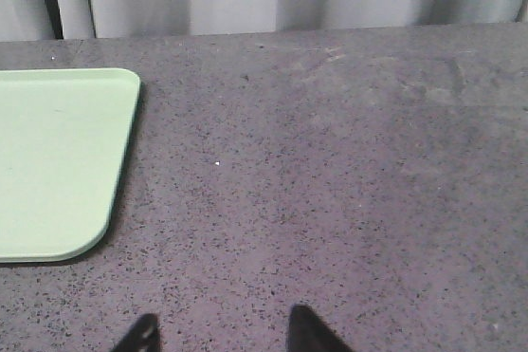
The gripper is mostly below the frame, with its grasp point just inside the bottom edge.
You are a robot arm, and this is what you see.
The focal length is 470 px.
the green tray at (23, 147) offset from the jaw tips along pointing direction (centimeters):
32
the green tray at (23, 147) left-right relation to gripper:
left
